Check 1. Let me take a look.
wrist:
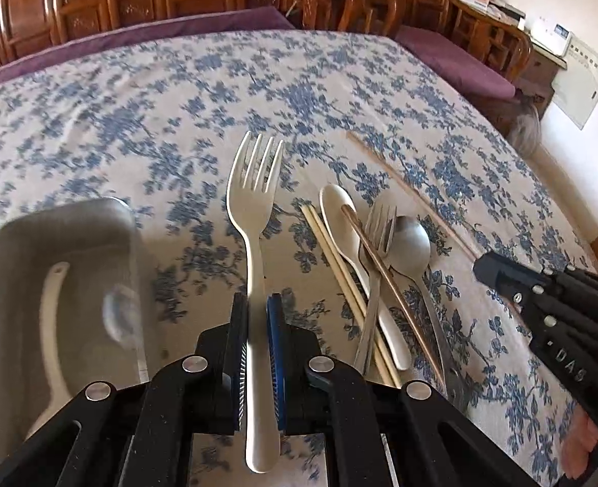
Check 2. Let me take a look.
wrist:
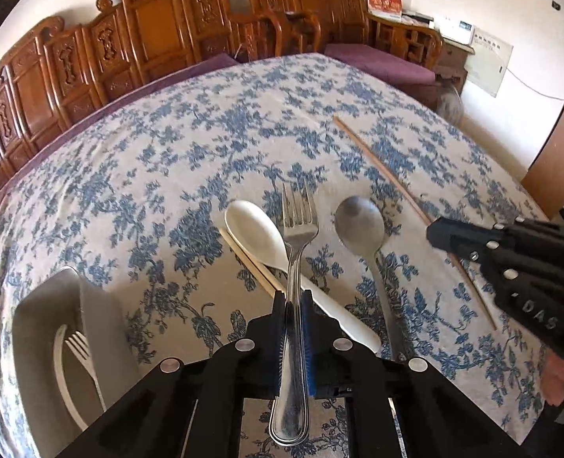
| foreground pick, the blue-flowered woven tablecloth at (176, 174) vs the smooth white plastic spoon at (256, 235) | the smooth white plastic spoon |
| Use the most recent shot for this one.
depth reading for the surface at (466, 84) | 106 centimeters |
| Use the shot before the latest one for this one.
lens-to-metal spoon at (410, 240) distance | 25 centimeters |
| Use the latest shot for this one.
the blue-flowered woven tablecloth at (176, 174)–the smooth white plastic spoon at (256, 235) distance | 14 centimeters |
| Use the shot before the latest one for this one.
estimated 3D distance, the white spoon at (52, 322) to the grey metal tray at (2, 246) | 7 centimeters |
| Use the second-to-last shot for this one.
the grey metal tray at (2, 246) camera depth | 15 centimeters |
